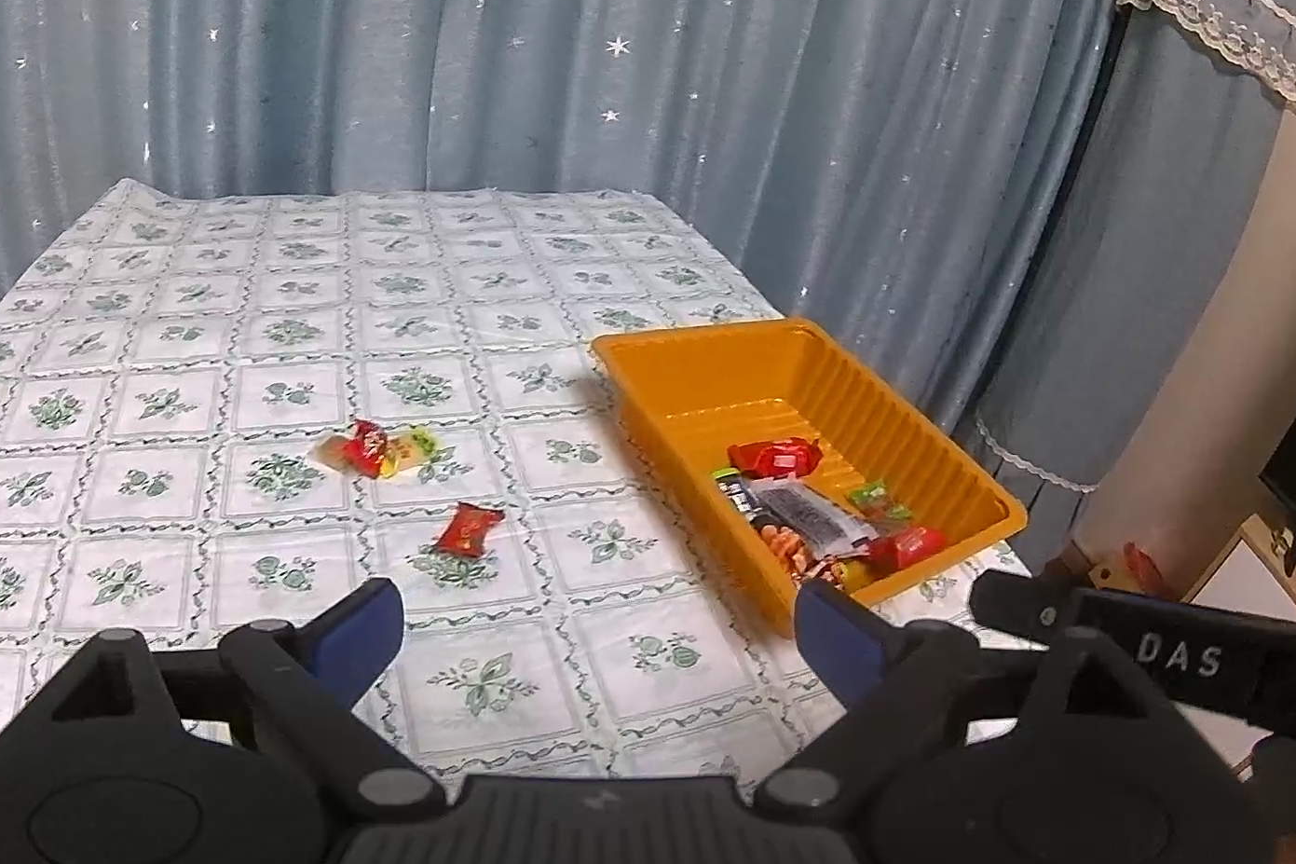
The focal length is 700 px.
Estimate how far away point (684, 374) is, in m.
0.549
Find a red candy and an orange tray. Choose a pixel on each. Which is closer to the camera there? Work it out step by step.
Red candy: pixel (466, 528), depth ≈ 40.6 cm
Orange tray: pixel (675, 366), depth ≈ 54.2 cm
Depths: 40.6 < 54.2
Closer to the camera: red candy
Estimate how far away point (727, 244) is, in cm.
119.6
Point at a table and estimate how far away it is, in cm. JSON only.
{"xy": [246, 313], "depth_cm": 57.5}
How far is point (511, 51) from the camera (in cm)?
87.5
